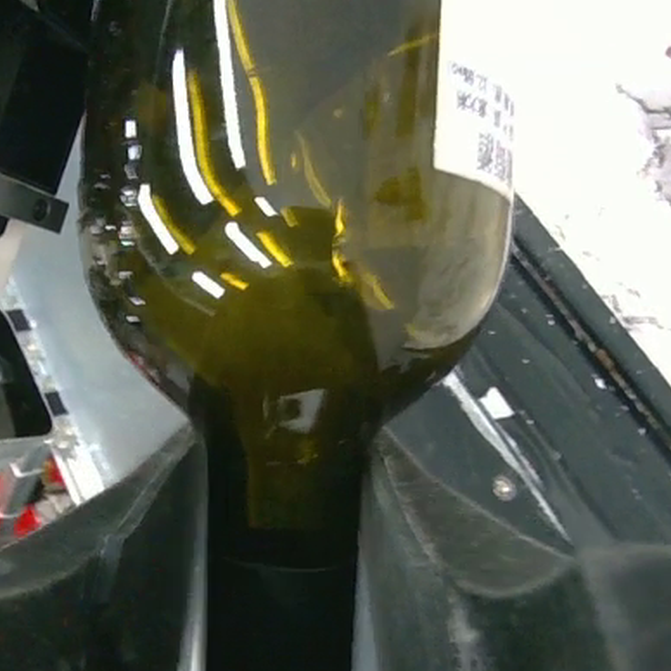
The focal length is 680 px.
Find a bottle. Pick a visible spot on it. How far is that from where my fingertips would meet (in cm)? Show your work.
Where the fingertips would meet: pixel (283, 431), depth ~ 14.9 cm
Bottle: pixel (298, 165), depth ~ 10.1 cm
Forward = object depth - fingertip depth = 10.1 - 14.9 = -4.8 cm
Right of the fingertips ~ 0.4 cm
Down from the fingertips ~ -4.6 cm
Total distance = sqrt(forward**2 + right**2 + down**2) = sqrt((-4.8)**2 + 0.4**2 + (-4.6)**2) = 6.7 cm
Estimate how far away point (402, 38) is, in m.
0.10
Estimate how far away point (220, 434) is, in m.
0.12
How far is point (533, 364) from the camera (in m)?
0.32
